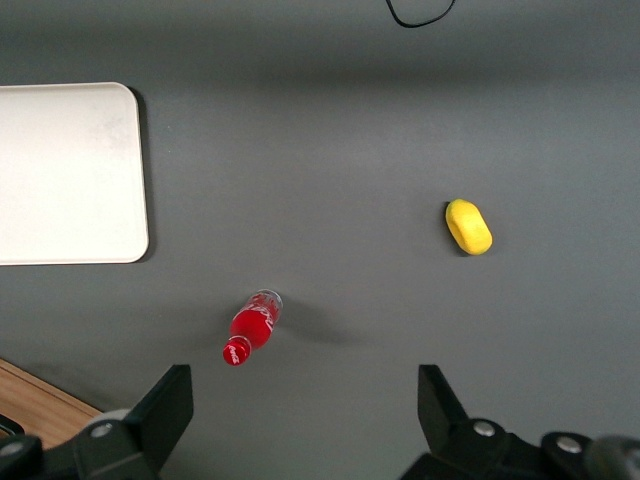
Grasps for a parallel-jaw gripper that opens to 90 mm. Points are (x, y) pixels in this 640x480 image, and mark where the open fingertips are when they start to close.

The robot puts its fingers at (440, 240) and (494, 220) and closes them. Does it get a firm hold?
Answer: Yes

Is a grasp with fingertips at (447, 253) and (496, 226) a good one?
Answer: Yes

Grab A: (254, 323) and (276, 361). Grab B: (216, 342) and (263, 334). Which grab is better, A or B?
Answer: B

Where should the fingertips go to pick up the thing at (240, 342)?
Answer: [[222, 333], [260, 355]]

